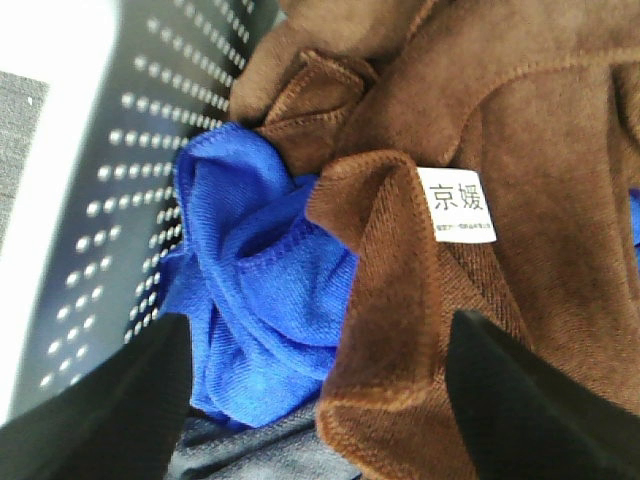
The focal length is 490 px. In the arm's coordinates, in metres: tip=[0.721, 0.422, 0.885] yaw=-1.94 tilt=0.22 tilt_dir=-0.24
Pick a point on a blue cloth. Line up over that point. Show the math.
Blue cloth: at (260, 260)
Where the gripper would land: (319, 274)
Offset right in the picture ~ -0.021 m
Offset up in the picture ~ 0.009 m
Picture right, in the arm's axes = (cos(yaw), sin(yaw)) = (cos(-1.94), sin(-1.94)) = (-0.361, -0.933)
Picture up, in the arm's axes = (-sin(yaw), cos(yaw)) = (0.933, -0.361)
Move = offset right * picture right + offset up * picture up = -0.021 * (-0.361, -0.933) + 0.009 * (0.933, -0.361) = (0.016, 0.016) m
Target = tip + move = (0.721, 0.422) + (0.016, 0.016) = (0.737, 0.438) m
Length of the move = sqrt(0.016**2 + 0.016**2) = 0.023 m
Already lined up (within 0.02 m)? 0.023 >= 0.02, so no
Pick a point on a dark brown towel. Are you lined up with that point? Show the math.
Dark brown towel: at (490, 111)
Where the gripper would land: (319, 274)
Offset right in the picture ~ 0.061 m
Offset up in the picture ~ 0.063 m
Picture right, in the arm's axes = (cos(yaw), sin(yaw)) = (cos(-1.94), sin(-1.94)) = (-0.361, -0.933)
Picture up, in the arm's axes = (-sin(yaw), cos(yaw)) = (0.933, -0.361)
Move = offset right * picture right + offset up * picture up = 0.061 * (-0.361, -0.933) + 0.063 * (0.933, -0.361) = (0.037, -0.080) m
Target = tip + move = (0.721, 0.422) + (0.037, -0.080) = (0.758, 0.342) m
Length of the move = sqrt(0.037**2 + (-0.080)**2) = 0.088 m
Lined up (within 0.02 m)? 0.088 >= 0.02, so no
